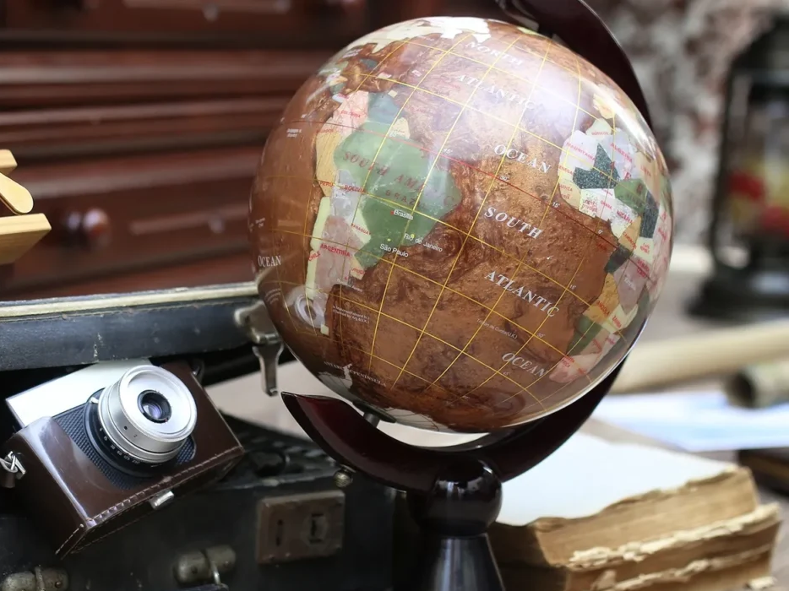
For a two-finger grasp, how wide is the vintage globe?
8.5 inches
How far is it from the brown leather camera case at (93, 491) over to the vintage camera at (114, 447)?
1.0 inches
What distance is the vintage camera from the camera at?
34.8 inches
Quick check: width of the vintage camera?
4.5 inches
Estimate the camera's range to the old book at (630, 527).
41.8 inches
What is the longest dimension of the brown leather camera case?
4.6 inches
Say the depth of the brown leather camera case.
34.5 inches
